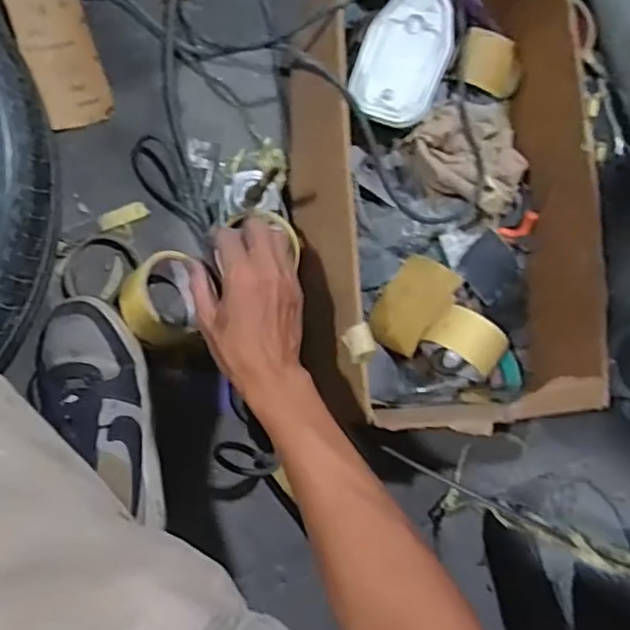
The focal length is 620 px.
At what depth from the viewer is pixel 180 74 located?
702 millimetres

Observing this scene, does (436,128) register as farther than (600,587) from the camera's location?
Yes

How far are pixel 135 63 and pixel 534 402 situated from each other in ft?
1.826

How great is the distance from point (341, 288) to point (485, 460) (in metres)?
0.320

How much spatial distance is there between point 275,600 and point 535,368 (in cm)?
39.9

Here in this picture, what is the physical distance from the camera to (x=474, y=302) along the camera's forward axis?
741mm

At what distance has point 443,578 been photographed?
391 millimetres

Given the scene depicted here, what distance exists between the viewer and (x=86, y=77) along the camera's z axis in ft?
2.216

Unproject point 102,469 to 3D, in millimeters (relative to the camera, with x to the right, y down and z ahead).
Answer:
(-202, 147, 565)

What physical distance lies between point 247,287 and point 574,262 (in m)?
0.388

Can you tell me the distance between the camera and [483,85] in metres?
0.755

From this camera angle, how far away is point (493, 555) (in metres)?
0.761

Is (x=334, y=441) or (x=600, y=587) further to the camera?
(x=600, y=587)

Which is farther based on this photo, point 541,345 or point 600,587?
point 541,345

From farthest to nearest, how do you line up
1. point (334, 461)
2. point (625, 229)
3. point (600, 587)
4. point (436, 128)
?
point (625, 229), point (436, 128), point (600, 587), point (334, 461)

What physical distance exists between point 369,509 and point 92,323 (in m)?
0.336

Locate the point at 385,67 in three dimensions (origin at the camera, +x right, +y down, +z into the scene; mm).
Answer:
(72, -263, 680)

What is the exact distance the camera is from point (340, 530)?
414 mm

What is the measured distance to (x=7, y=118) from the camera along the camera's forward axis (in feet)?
1.698

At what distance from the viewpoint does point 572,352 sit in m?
0.684

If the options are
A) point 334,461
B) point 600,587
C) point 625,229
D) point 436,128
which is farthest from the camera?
point 625,229

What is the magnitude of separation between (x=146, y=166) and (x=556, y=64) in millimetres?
453

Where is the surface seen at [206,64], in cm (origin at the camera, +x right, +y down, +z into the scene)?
(-12.6, -28.7, 71.0)
